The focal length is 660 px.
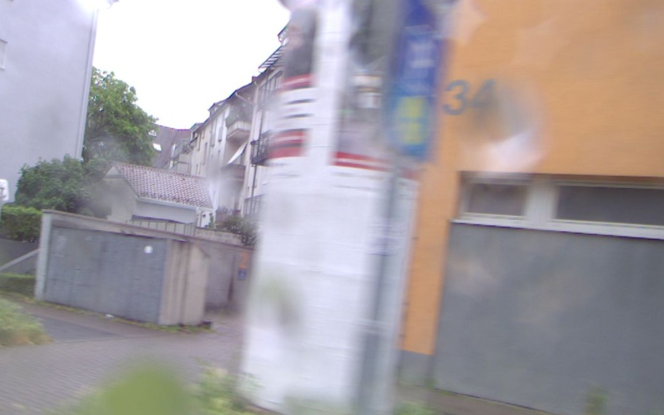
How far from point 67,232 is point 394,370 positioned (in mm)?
11365

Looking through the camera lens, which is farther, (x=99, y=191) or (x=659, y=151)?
(x=99, y=191)

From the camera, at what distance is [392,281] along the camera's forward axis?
3.38m

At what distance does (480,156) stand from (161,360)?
17.3ft

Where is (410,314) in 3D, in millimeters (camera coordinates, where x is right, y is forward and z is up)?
(1112, 9826, -1514)

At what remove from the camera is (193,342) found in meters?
10.5

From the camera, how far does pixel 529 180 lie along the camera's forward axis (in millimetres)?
10089

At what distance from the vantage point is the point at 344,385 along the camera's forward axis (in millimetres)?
5397

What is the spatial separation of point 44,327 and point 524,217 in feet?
23.0

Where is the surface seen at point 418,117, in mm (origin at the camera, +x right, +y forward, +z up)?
(409, 3437, 421)

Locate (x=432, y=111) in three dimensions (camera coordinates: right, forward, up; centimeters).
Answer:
(50, 357, 46)

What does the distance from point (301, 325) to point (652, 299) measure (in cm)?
537

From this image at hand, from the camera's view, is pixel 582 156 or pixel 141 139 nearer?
pixel 582 156

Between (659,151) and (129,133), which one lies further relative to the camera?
(129,133)

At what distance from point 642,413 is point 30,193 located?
72.1 ft

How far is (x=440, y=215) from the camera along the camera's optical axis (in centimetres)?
1003

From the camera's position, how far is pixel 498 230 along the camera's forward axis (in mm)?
9708

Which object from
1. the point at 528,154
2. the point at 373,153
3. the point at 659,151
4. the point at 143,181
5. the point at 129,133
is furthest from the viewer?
the point at 129,133

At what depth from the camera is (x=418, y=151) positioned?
3.55m

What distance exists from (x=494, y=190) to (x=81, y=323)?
22.9ft

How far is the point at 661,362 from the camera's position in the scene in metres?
8.69

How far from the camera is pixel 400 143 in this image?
332 centimetres

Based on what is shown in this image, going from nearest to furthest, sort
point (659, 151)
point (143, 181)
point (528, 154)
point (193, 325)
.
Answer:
point (659, 151) → point (528, 154) → point (193, 325) → point (143, 181)
